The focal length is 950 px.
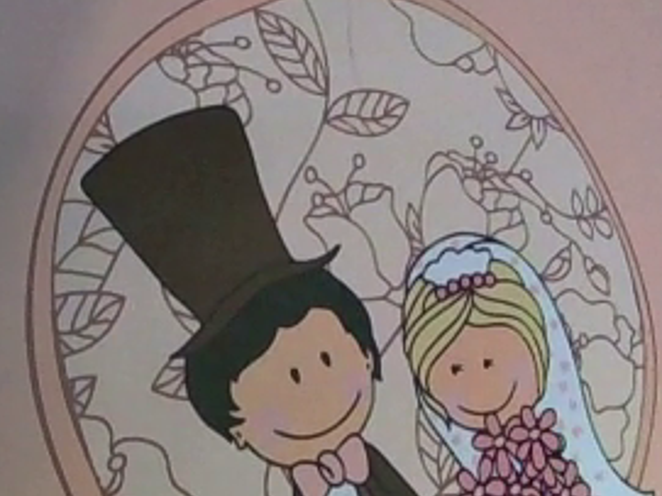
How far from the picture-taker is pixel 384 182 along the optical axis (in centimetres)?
15.9

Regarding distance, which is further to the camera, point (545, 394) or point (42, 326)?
point (545, 394)

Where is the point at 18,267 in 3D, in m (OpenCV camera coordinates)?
(-0.042, 0.003, 0.124)

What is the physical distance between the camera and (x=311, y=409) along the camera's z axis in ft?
0.47

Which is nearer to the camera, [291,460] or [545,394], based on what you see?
[291,460]

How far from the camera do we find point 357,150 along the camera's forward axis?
157mm

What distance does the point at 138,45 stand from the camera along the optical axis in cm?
14.0

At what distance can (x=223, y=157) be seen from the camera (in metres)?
0.14

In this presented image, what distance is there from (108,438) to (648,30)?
0.14m

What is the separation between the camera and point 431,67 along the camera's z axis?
0.17 m

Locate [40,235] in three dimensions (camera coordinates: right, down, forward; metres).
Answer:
(-0.040, -0.002, 0.127)

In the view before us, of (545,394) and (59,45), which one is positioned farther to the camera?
(545,394)

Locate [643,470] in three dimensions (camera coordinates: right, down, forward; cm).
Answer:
(5.5, 3.9, 17.6)

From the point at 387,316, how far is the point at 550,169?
48 millimetres

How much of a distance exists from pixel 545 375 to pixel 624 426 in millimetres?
19

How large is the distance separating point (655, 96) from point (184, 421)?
0.12m

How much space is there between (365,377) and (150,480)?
0.125 feet

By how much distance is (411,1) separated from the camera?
0.559 feet

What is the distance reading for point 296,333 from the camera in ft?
0.47

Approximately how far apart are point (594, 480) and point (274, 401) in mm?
63

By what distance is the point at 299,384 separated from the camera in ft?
0.47
